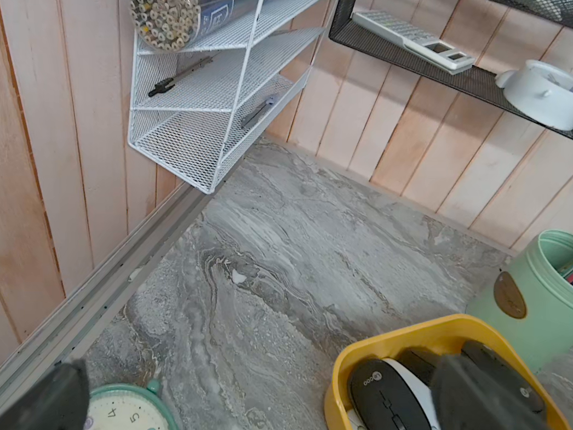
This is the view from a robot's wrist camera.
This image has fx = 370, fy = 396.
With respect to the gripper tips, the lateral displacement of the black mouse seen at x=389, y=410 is 5 inches to the right.
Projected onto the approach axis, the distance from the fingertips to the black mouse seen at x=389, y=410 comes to 6 inches.
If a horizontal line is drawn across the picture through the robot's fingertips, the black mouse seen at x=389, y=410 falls below it.
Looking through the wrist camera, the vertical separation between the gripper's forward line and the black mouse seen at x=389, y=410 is 11 inches down.
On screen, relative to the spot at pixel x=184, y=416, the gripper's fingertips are higher.
